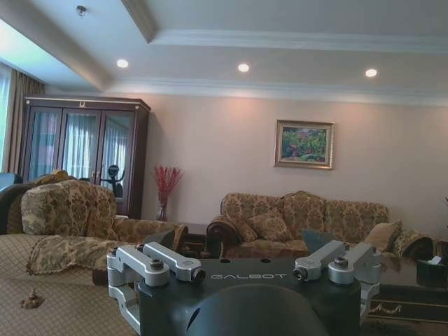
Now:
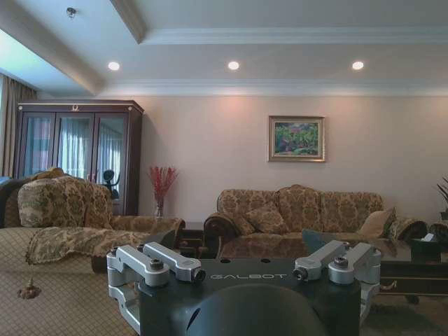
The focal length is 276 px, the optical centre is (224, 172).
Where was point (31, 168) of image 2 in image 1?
[37, 163]
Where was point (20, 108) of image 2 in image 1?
[28, 102]
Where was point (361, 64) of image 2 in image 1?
[374, 71]
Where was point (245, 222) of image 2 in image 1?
[248, 229]
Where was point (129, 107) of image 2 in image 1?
[136, 106]
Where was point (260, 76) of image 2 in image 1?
[270, 79]
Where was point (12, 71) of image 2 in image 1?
[21, 65]
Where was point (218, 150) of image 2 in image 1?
[224, 153]
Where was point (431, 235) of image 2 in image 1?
[438, 258]
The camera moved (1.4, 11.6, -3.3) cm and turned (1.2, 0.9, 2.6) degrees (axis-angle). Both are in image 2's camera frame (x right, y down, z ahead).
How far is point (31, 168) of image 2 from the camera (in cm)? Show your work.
Match in image 1: (37, 163)
Lens distortion: small
With the camera's turn undone = (37, 163) rotated by (-1.2, -0.9, -2.6) degrees = (31, 177)
Parallax in y = 177 − 168 = 9 px, too small to triangulate
Depth ≈ 344.5 cm
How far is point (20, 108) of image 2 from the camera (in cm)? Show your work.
Match in image 1: (28, 102)
Lens distortion: small
With the camera's turn undone = (28, 102) rotated by (-1.2, -0.9, -2.6) degrees = (19, 116)
Parallax in y = 116 − 108 = 8 px, too small to triangulate
Depth ≈ 346.7 cm
